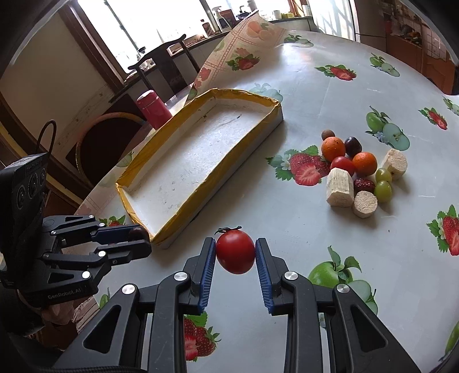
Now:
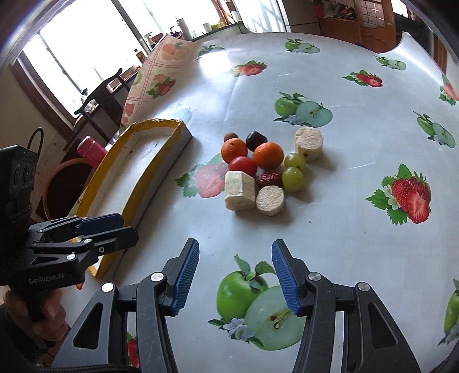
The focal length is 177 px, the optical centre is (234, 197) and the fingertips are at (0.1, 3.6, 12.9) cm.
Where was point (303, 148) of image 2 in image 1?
[394, 168]
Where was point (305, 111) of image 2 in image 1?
[390, 132]
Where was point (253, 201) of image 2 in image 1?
[352, 201]
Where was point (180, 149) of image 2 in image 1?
[271, 129]
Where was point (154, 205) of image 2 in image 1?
[237, 178]
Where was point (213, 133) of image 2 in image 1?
[306, 123]
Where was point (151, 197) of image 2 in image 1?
[236, 169]
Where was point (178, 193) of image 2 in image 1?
[268, 172]
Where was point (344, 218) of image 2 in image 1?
[411, 235]
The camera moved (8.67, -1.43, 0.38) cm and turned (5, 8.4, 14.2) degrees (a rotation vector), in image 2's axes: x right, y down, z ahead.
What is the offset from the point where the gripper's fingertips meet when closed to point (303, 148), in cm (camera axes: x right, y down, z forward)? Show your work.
In image 1: (394, 168)
Lens distortion: too large to triangulate
Depth ≈ 18.1 cm
Right of the camera ≈ 7.8 cm
Down from the camera ≈ -5.4 cm
Offset = (right, down, depth) − fingertips = (7.8, -5.4, 18.1) − (0.1, 3.6, 12.9) = (7.7, -9.0, 5.2) cm
Between the fingers? no
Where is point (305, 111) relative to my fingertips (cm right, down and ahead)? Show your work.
In image 1: (390, 132)
Lens distortion: too large to triangulate
Depth ≈ 23.4 cm
Right of the camera ≈ 11.1 cm
Down from the camera ≈ -13.4 cm
Offset = (right, down, depth) − fingertips = (11.1, -13.4, 23.4) − (0.1, 3.6, 12.9) = (11.0, -17.0, 10.5) cm
Between the fingers? no
